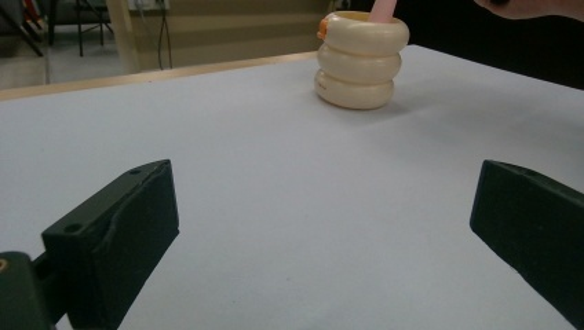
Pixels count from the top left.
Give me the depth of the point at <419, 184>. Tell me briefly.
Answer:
Approximately 257 millimeters.
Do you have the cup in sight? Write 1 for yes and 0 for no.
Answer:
1
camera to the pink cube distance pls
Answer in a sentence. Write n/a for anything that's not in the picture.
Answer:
n/a
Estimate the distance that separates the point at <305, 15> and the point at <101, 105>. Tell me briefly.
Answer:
Somewhere around 1546 millimeters.
